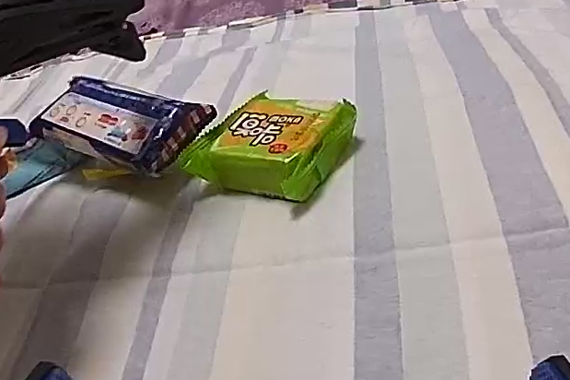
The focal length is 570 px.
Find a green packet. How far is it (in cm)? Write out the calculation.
Position in the image: (274, 146)
Edge pixels: (210, 131), (344, 155)
Size in pixels = √((344 − 210)² + (155 − 131)²) = 136 px
True size ≈ 7.3 cm
Distance from the camera = focal length × true size / size in pixels = 570 × 7.3 / 136 = 30.6 cm
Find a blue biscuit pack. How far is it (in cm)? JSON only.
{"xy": [131, 129], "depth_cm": 30.2}
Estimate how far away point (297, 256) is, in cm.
24.9
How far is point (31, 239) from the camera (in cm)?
31.3
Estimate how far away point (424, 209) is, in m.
0.25
